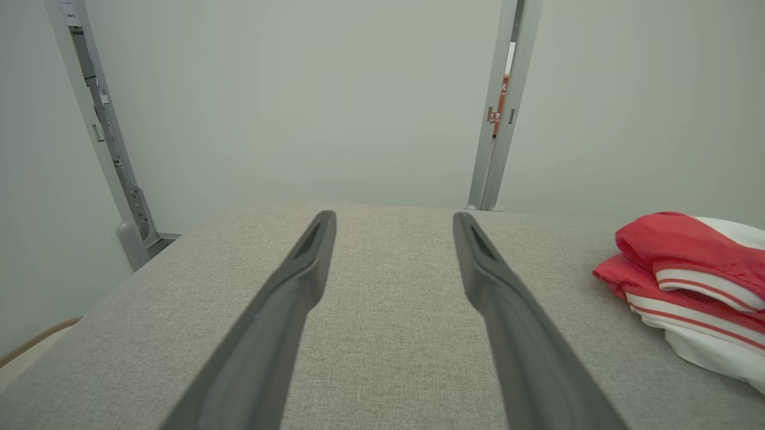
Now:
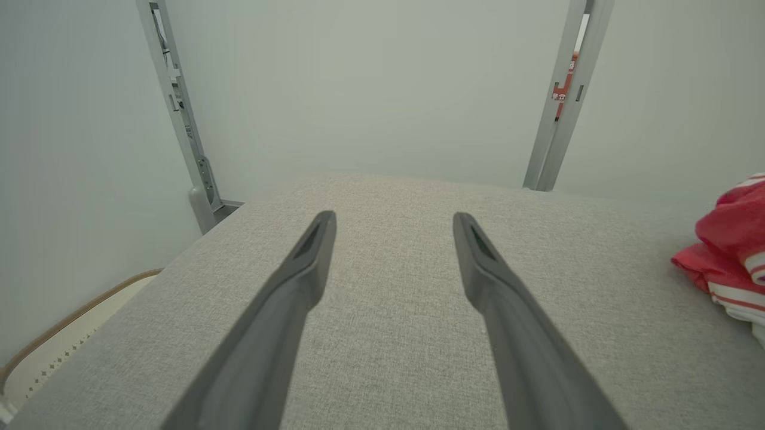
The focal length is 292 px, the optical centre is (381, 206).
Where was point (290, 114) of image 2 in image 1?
[232, 140]
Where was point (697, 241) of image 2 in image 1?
[617, 252]
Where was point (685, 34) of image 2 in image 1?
[597, 62]
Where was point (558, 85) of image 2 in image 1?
[492, 109]
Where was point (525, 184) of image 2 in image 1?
[469, 202]
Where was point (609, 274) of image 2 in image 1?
[538, 291]
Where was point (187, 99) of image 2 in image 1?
[117, 128]
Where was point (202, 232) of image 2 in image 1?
[134, 268]
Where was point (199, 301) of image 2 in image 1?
[111, 359]
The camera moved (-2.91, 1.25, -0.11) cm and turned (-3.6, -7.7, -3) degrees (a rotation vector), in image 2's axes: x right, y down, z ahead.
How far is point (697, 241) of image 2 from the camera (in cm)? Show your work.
In image 1: (617, 252)
Lens distortion: too large to triangulate
Depth by eye: about 33.8 cm
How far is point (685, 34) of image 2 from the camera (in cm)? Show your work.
In image 1: (597, 62)
Lens distortion: too large to triangulate
Depth by eye: about 53.3 cm
